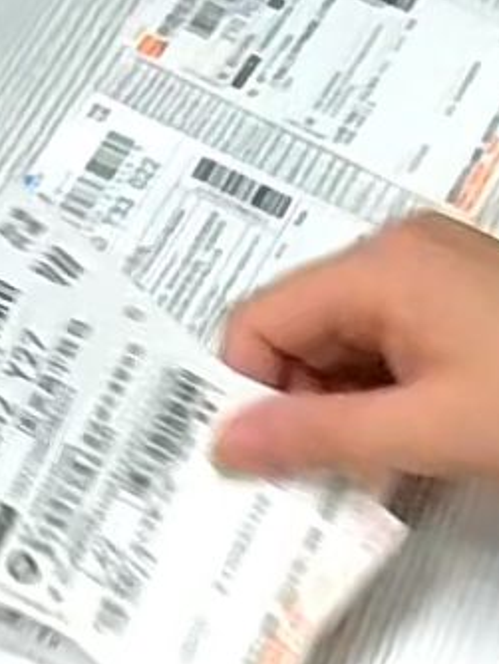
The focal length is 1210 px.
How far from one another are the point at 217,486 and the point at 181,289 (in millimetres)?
91

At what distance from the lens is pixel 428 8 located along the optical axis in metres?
0.43

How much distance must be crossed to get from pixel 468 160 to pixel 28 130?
145 millimetres

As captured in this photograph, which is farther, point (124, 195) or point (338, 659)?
point (124, 195)

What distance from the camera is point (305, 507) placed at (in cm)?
30.6

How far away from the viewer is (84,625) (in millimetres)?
297

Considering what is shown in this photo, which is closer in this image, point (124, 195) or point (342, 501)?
point (342, 501)

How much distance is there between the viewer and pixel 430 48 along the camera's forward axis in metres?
0.42

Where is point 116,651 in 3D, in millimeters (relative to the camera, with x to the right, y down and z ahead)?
(-33, 79, 298)

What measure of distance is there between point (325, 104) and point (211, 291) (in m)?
0.08

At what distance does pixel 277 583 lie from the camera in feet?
1.00

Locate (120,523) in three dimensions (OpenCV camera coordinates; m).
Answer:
(-0.032, 0.048, 0.300)

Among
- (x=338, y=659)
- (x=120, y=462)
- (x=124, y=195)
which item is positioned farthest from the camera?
(x=124, y=195)

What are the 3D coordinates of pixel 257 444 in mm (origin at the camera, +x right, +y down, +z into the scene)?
(2, 27, 295)

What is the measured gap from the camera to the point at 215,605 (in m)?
0.30

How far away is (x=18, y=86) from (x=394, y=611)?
0.21m

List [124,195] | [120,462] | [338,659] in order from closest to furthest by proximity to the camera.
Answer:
[120,462], [338,659], [124,195]

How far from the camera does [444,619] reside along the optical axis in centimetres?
34.3

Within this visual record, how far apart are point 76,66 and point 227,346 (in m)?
0.15

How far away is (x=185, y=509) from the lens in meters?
0.30

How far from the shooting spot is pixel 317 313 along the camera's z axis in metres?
0.29

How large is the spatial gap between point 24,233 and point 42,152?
110mm
